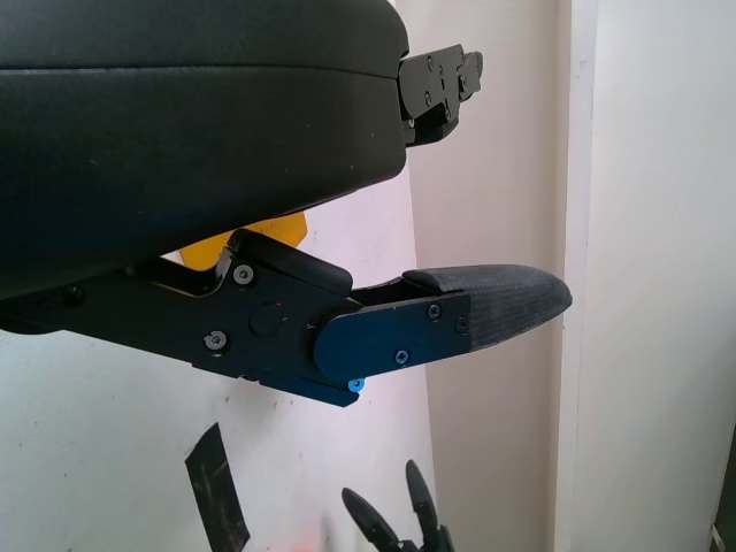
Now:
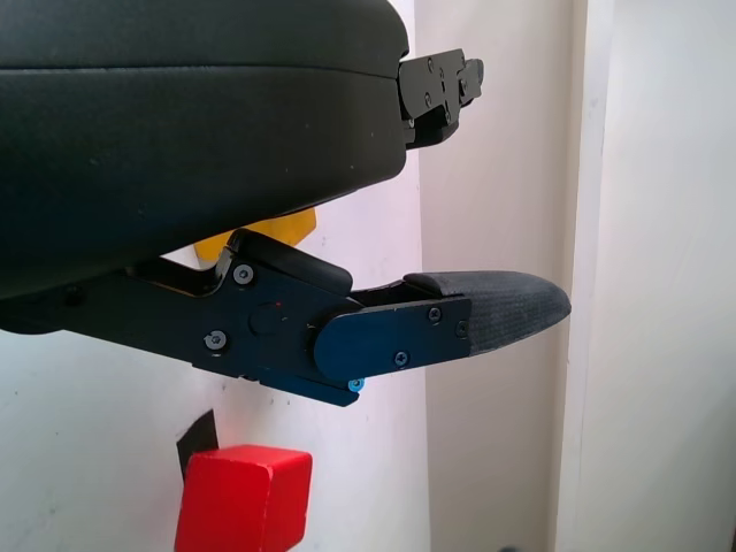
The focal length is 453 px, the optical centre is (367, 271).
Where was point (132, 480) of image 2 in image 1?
[145, 504]
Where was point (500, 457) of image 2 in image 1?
[503, 420]
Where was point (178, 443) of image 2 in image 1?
[187, 460]
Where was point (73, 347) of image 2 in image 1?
[70, 392]
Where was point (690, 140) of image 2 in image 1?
[682, 96]
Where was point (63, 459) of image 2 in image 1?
[75, 500]
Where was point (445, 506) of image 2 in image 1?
[452, 470]
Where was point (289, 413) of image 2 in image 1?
[293, 411]
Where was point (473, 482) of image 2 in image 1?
[478, 446]
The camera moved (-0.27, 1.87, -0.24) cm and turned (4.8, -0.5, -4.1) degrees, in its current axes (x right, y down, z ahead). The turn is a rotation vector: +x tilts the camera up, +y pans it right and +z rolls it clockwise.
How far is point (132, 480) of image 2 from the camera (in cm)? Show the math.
Same point in image 1: (145, 504)
Lens distortion: small
With the camera's turn undone = (145, 504) rotated by (-4.8, 0.5, 4.1) degrees = (121, 536)
Parallax in y = 536 - 480 = 56 px
Pixels from centre = 536 - 271 = 265 px
Depth = (focal length * move down - pixels from centre * move ahead) / parallax = (453 * 1.87 - 265 * (-0.24)) / 56 = (847.11 - (-63.6)) / 56 = 910.71 / 56 = 16.3 cm
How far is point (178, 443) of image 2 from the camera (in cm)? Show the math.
Same point in image 1: (187, 460)
Lens distortion: small
With the camera's turn undone = (187, 460) rotated by (-4.8, 0.5, 4.1) degrees = (170, 491)
Parallax in y = 491 - 443 = 48 px
Pixels from centre = 491 - 271 = 220 px
Depth = (focal length * move down - pixels from centre * move ahead) / parallax = (453 * 1.87 - 220 * (-0.24)) / 48 = (847.11 - (-52.8)) / 48 = 899.91 / 48 = 18.7 cm
